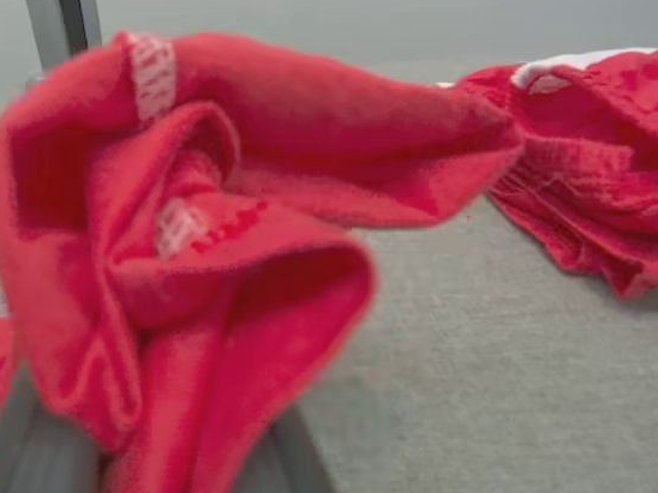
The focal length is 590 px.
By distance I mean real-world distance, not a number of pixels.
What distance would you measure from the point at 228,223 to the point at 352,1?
645 millimetres

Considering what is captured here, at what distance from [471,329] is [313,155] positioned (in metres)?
0.133

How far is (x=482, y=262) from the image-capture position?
24.7 cm

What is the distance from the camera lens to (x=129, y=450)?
66 millimetres

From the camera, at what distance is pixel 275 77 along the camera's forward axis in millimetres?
89

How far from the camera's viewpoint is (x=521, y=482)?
185 millimetres

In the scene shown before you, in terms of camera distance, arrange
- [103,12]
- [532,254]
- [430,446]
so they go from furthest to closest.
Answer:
[103,12]
[532,254]
[430,446]

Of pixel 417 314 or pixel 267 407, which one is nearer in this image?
pixel 267 407

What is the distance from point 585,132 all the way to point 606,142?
0.037 feet

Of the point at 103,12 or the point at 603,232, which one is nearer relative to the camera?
the point at 603,232

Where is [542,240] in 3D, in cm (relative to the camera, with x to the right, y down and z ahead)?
(7.8, -0.4, 25.5)

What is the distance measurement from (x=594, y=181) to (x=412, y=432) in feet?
0.371

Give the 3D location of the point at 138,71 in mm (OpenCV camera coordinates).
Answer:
(-24, -22, 71)

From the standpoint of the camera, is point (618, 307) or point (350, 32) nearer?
point (618, 307)

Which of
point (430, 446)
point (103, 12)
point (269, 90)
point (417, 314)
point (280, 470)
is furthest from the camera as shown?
point (103, 12)

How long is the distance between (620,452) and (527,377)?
0.029 m

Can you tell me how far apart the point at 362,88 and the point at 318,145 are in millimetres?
12

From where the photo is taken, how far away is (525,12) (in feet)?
2.317

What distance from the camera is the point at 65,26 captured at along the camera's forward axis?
1.993 feet

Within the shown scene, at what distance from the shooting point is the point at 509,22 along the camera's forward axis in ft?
2.330

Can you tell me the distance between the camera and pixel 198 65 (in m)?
0.077

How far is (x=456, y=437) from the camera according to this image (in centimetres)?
19.1

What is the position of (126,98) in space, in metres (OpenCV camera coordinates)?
(-0.026, -0.019, 0.071)
